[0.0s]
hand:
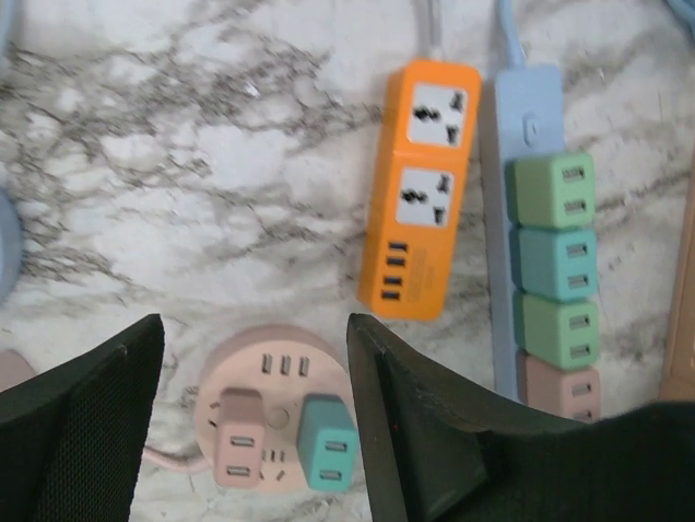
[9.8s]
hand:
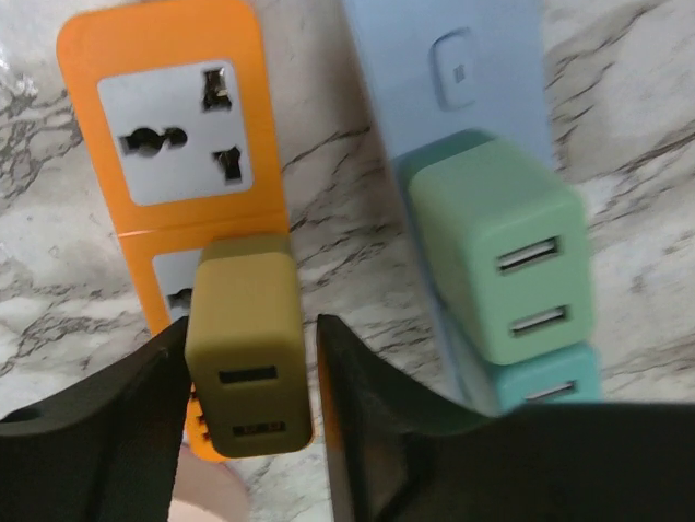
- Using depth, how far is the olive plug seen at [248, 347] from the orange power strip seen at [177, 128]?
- 6.0 cm
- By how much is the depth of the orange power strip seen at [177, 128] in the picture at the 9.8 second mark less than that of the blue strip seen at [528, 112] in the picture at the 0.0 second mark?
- 17.0 cm
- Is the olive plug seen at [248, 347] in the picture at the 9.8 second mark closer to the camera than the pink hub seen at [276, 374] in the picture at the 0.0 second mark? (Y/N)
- Y
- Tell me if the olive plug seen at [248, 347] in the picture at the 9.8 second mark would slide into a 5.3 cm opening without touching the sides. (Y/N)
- Y
